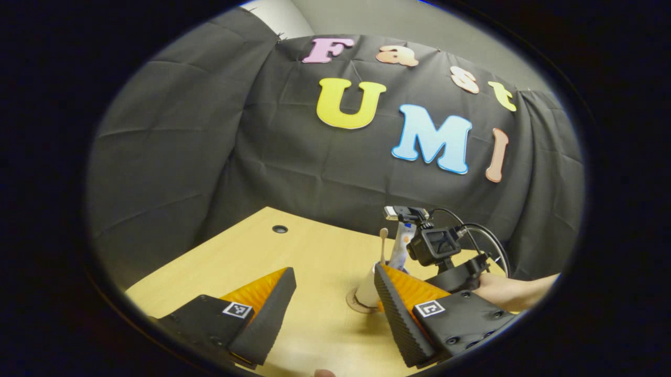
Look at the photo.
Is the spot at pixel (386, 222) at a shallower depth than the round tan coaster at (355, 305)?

No.

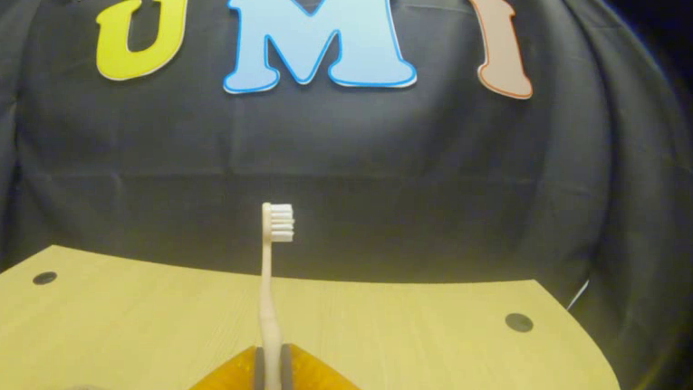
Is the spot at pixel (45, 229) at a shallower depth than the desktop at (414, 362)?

No.

